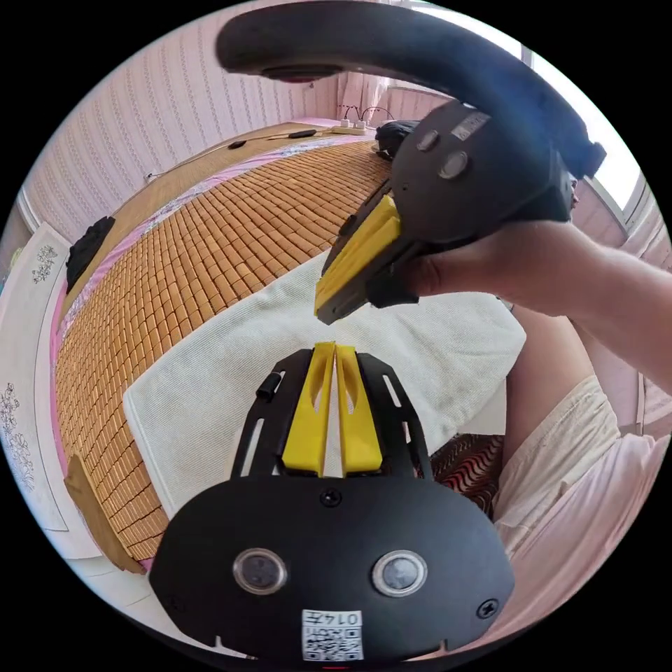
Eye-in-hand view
depth to the surface at [218, 274]	0.319 meters
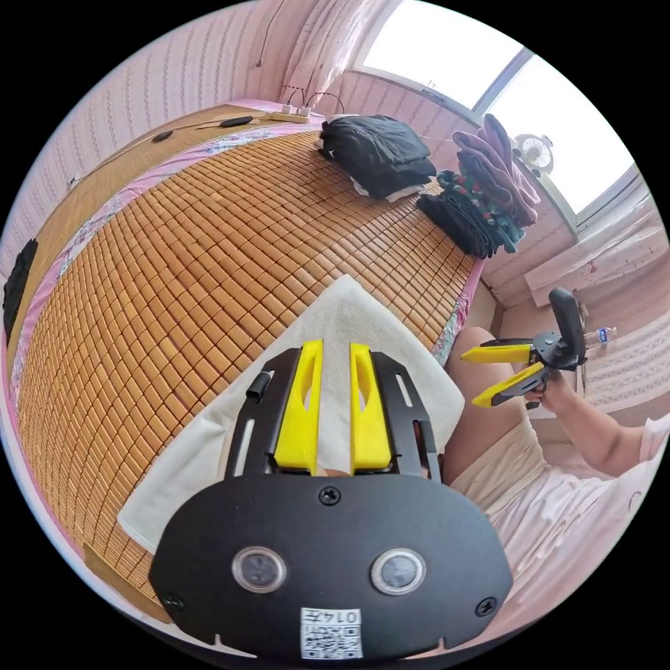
depth to the surface at [209, 317]	0.266 meters
